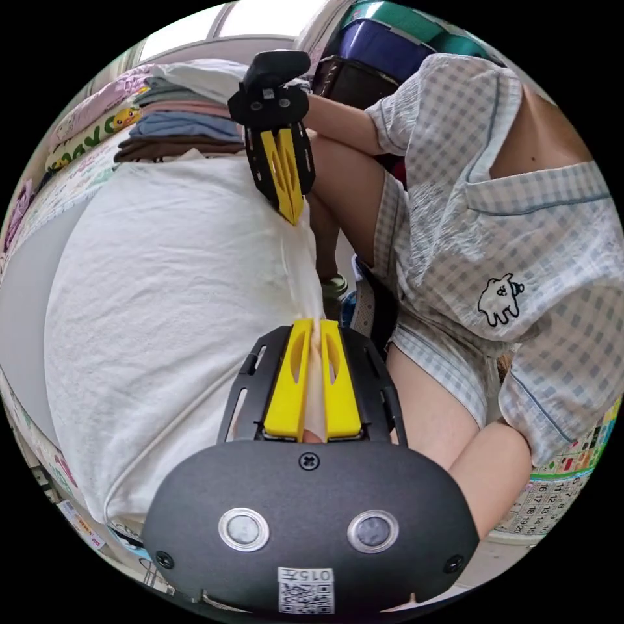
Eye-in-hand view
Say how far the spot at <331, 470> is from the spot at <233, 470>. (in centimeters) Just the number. 2.9
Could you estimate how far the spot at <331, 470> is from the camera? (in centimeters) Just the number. 4.2
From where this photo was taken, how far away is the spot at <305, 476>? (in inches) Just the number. 1.6
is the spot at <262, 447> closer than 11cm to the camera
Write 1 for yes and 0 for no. 1
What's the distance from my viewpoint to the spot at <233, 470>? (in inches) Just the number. 1.6
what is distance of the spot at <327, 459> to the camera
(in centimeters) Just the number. 4.5
